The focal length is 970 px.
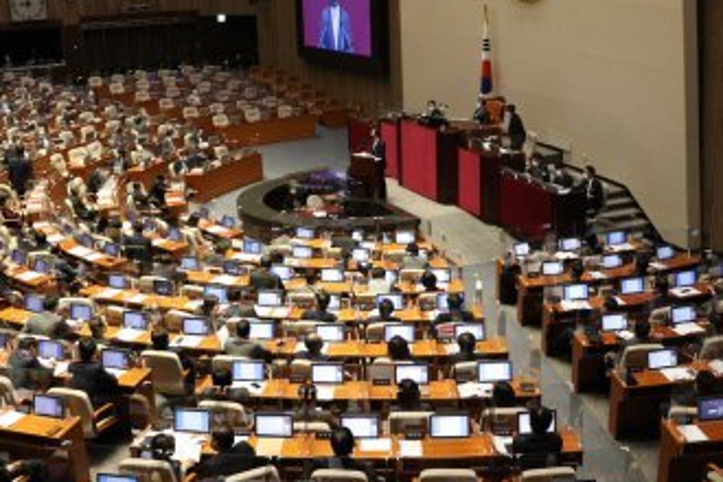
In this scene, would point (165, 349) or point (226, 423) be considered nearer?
point (226, 423)

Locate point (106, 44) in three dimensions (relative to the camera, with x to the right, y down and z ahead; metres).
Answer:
(-9.17, -7.04, 35.56)

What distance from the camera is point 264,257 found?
16.2m

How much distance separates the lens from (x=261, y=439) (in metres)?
9.12

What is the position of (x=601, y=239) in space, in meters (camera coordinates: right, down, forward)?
(4.08, -0.02, 16.49)

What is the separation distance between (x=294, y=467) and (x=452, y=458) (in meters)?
1.42

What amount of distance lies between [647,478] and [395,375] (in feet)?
9.25

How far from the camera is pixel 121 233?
56.4ft

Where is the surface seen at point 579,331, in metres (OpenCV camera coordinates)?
(2.68, 1.12, 11.88)

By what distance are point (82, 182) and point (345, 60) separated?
10.9m

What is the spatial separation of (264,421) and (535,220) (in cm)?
973

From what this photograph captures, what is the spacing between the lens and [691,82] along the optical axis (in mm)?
16919

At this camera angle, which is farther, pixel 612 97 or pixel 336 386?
pixel 612 97

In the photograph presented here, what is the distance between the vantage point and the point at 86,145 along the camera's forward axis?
79.5ft

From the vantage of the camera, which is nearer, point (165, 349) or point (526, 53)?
point (165, 349)

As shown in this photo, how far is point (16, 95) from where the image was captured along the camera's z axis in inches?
1186

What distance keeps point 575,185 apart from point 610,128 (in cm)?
204

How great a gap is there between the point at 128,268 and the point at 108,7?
21.7 meters

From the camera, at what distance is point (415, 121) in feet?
71.2

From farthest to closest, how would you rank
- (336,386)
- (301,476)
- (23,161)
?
(23,161) → (336,386) → (301,476)

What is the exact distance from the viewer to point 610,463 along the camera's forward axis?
10177 mm

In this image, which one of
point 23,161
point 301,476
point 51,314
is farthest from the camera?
point 23,161

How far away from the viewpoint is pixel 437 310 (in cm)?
1317
